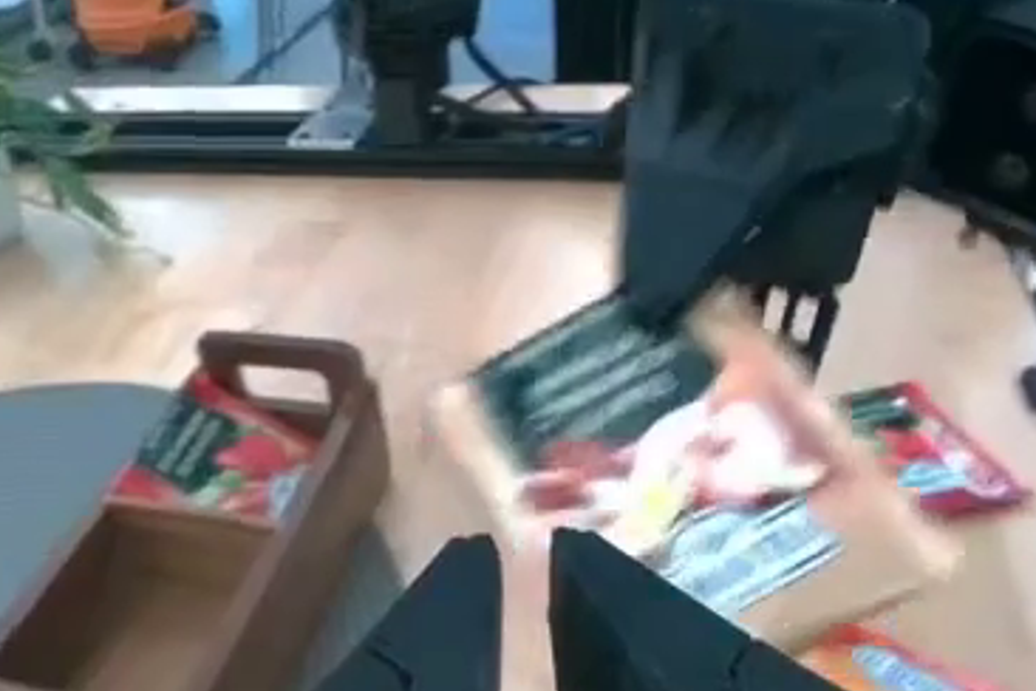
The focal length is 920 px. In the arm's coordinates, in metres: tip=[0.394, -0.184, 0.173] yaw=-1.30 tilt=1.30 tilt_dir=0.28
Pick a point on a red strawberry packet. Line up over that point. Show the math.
Red strawberry packet: pixel (960, 482)
Spot straight below the gripper: below the picture
Gap right in the picture ≈ 0.185 m
Gap up in the picture ≈ 0.183 m
Picture right, in the arm's axes = (cos(yaw), sin(yaw)) = (cos(-1.30), sin(-1.30)) = (0.267, -0.964)
Picture up, in the arm's axes = (-sin(yaw), cos(yaw)) = (0.964, 0.267)
Move = gap right * picture right + gap up * picture up = 0.185 * (0.267, -0.964) + 0.183 * (0.964, 0.267) = (0.226, -0.129) m
New position = tip + move = (0.394, -0.184) + (0.226, -0.129) = (0.620, -0.313) m
Distance to move = sqrt(0.226^2 + (-0.129)^2) = 0.260 m
Lined up before the move (within 0.02 m)? 0.260 >= 0.02, so no
